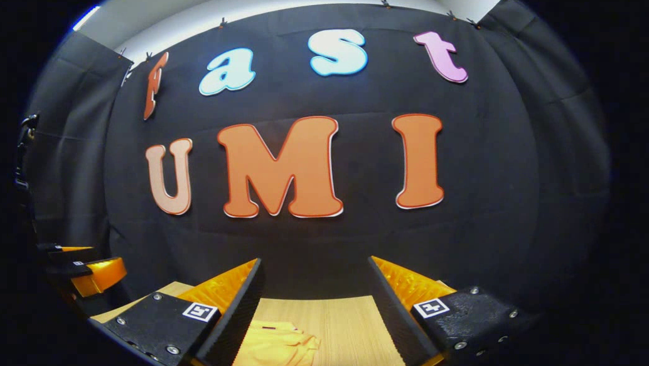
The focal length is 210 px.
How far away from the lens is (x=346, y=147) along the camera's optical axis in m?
0.553

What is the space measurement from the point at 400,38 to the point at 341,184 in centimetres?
66.5

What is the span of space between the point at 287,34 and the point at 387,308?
0.855 m

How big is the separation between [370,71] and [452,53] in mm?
420

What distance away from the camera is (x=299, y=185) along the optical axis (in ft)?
1.838

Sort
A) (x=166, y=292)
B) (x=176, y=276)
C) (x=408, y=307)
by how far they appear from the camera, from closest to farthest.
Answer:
1. (x=408, y=307)
2. (x=166, y=292)
3. (x=176, y=276)

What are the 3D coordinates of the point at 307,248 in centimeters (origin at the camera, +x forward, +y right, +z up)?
(57.7, -4.7, -22.5)

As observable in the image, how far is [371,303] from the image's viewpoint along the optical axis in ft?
1.805

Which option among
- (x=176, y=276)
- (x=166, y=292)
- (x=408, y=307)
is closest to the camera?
(x=408, y=307)

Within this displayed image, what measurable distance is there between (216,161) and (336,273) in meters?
0.557

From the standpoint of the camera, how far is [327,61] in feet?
1.799

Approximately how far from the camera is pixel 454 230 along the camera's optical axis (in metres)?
0.557

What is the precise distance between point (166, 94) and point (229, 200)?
23.80 inches

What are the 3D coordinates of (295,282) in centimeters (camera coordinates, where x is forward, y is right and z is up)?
(59.9, -8.9, -38.0)

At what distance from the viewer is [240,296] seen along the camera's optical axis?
3.34 inches

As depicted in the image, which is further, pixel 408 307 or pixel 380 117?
pixel 380 117

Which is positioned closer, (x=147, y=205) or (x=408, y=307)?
(x=408, y=307)

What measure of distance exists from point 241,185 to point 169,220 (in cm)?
37.3

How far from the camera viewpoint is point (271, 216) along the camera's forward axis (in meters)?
0.572

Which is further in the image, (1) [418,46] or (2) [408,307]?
(1) [418,46]

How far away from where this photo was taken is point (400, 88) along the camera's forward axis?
54.2cm

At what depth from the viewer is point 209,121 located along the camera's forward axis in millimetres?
566

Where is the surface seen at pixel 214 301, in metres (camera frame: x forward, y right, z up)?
(0.074, -0.054, -0.070)
